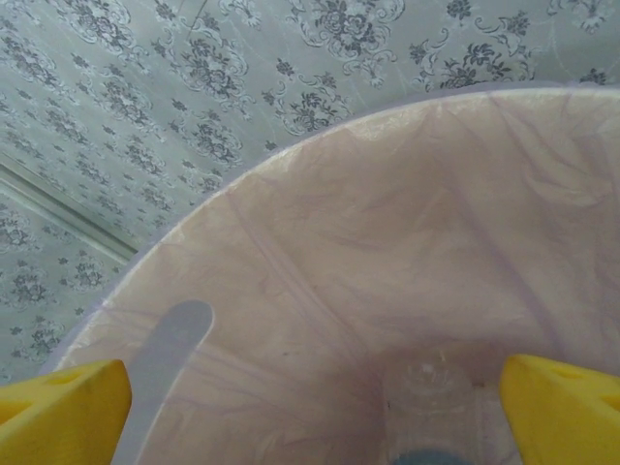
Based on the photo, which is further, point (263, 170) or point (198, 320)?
point (198, 320)

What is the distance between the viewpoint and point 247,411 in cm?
22.2

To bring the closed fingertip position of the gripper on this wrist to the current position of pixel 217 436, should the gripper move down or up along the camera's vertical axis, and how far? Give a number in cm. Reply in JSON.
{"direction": "down", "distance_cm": 7.7}

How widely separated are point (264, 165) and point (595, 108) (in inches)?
4.44

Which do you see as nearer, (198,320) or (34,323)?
(198,320)

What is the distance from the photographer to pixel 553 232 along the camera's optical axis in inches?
5.84

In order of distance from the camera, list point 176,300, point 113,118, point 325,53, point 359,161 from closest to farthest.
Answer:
1. point 359,161
2. point 176,300
3. point 325,53
4. point 113,118

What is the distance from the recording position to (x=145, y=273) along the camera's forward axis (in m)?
0.166

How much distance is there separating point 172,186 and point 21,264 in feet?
0.967

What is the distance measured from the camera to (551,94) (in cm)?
10.6

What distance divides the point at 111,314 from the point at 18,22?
0.283 m

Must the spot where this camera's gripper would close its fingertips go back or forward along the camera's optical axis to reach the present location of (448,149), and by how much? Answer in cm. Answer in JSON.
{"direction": "forward", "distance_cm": 4.6}

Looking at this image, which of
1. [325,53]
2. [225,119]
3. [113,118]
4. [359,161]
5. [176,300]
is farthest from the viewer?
[113,118]

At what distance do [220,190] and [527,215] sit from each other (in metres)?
0.127

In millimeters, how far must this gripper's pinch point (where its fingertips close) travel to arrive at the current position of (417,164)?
94

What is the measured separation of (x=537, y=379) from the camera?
0.259 ft

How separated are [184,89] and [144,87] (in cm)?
4.0

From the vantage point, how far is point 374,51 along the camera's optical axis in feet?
0.760

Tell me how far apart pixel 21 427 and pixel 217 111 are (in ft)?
0.955

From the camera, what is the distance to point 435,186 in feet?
0.517

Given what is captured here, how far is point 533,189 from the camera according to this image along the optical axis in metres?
0.136

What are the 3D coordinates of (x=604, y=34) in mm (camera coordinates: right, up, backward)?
(147, 99, -188)

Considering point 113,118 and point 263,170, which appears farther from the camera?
point 113,118

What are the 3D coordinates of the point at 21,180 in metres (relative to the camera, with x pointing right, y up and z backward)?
(-0.413, 0.075, -0.534)

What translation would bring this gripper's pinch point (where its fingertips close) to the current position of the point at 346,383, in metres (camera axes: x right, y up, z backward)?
(0.024, -0.074, -0.180)

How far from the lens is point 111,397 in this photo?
0.284ft

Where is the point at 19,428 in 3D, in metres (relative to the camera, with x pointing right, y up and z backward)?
(-0.048, -0.032, -0.062)
